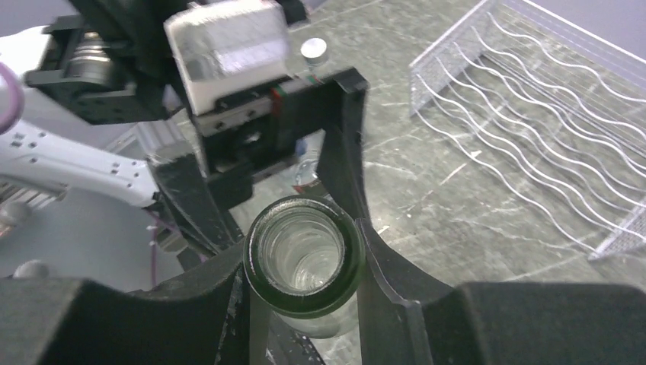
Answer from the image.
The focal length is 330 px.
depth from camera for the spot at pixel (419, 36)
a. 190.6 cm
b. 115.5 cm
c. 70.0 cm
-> c
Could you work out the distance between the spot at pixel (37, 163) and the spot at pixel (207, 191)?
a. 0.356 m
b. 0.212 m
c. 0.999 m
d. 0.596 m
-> a
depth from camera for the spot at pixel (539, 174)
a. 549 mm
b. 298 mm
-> a
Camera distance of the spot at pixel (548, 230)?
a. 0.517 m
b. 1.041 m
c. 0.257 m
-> a
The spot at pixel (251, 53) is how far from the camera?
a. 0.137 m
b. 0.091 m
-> a
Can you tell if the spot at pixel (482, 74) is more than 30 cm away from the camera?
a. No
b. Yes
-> b
